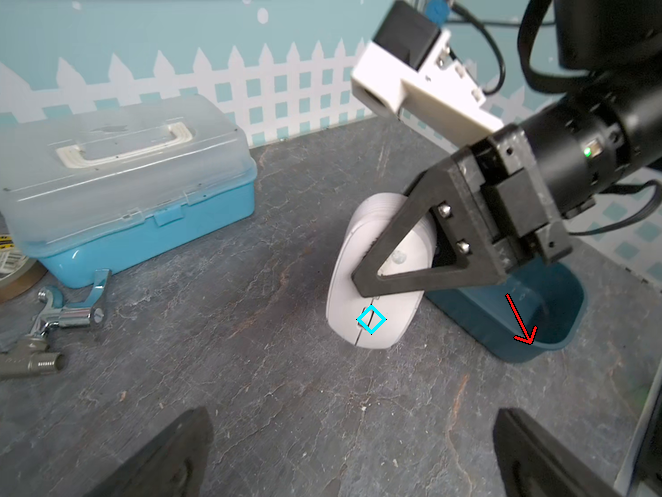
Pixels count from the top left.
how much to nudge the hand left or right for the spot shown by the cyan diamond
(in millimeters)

Right: 16 millimeters

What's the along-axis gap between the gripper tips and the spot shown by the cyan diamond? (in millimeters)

Approximately 94 millimeters

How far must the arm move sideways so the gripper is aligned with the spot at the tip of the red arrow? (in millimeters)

Right: 197 millimeters

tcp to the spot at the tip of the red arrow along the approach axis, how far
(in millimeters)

Approximately 186 millimeters

